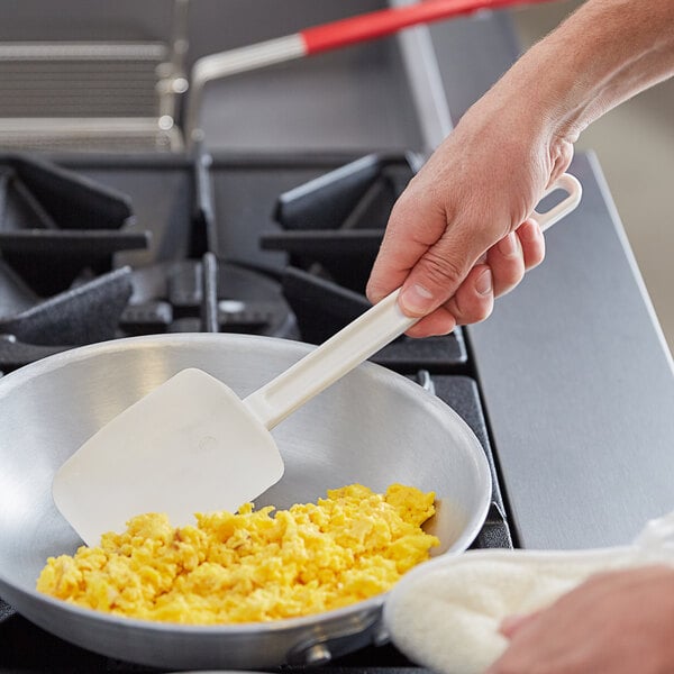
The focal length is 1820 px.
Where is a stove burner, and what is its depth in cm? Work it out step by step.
Pixel: (194, 297)
Endpoints: (131, 297), (289, 308)
Size in the image = sqrt((289 - 131)^2 + (308 - 297)^2) = 158 px
True size: about 10.5 cm
Depth = focal length * true size / size in the image = 1820 * 10.5 / 158 = 120.9 cm
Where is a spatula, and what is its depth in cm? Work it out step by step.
Pixel: (215, 430)
Endpoints: (66, 516), (579, 197)
Size in the image = sqrt((579 - 66)^2 + (516 - 197)^2) = 604 px
True size: about 32.4 cm
Depth = focal length * true size / size in the image = 1820 * 32.4 / 604 = 97.6 cm
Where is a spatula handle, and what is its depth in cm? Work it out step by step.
Pixel: (362, 339)
Endpoints: (254, 413), (577, 184)
Size in the image = sqrt((577 - 254)^2 + (413 - 184)^2) = 396 px
True size: about 21.5 cm
Depth = focal length * true size / size in the image = 1820 * 21.5 / 396 = 98.8 cm
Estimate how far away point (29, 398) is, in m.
0.99
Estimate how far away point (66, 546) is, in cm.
96.4
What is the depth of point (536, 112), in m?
1.01
